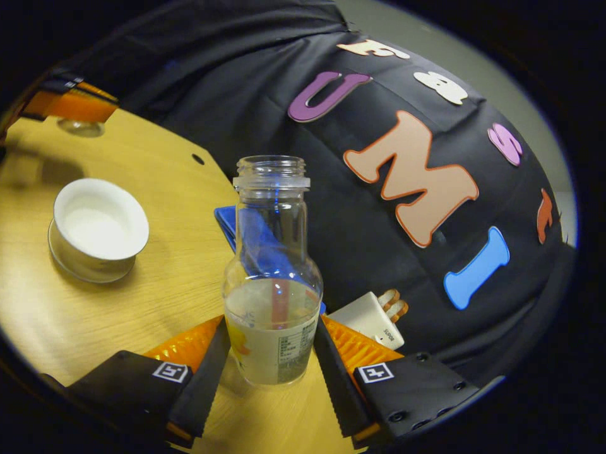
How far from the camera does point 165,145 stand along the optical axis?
466 millimetres

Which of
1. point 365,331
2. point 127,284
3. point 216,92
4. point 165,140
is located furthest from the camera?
point 216,92

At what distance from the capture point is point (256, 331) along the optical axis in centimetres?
8.2

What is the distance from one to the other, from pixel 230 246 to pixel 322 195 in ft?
1.056

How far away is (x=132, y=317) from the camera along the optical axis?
127 mm

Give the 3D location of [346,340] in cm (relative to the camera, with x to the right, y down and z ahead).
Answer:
(2.7, 7.3, 9.6)

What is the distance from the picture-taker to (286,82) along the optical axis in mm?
615

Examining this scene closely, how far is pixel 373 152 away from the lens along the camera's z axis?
552 millimetres

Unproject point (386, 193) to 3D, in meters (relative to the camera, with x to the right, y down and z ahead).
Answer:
(0.243, -0.110, 0.543)

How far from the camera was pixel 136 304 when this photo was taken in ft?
0.469

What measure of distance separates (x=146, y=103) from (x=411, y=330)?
135.8cm

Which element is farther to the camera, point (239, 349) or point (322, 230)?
point (322, 230)

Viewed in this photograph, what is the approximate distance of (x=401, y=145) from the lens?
530 millimetres

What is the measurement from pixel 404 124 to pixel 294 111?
1.254 feet

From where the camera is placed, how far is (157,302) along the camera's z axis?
0.170 m

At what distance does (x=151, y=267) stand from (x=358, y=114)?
72.1 cm

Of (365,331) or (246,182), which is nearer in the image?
(246,182)
